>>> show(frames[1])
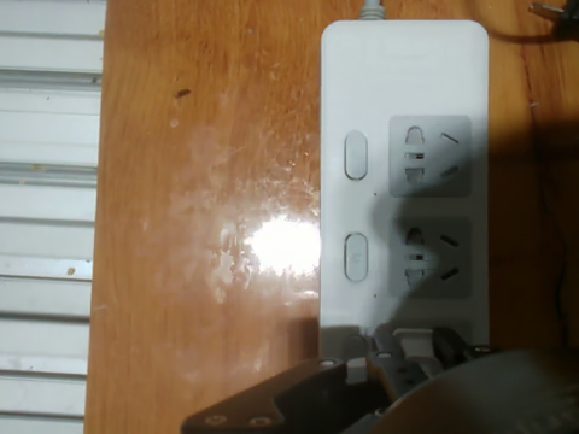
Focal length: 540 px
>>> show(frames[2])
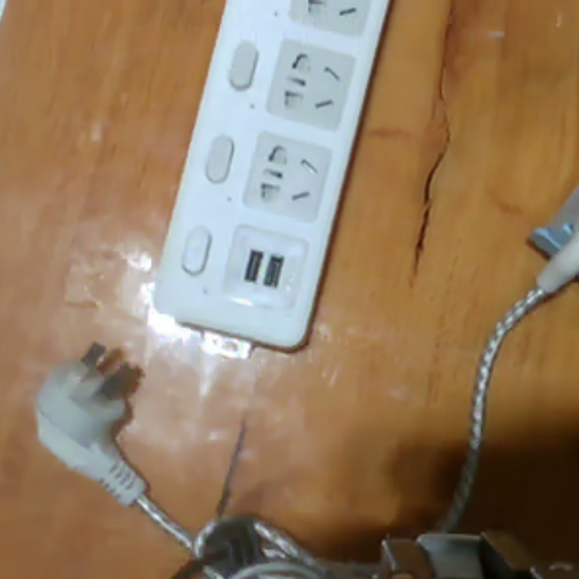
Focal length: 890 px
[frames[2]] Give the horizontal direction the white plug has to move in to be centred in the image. Right.
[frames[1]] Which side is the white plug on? Right.
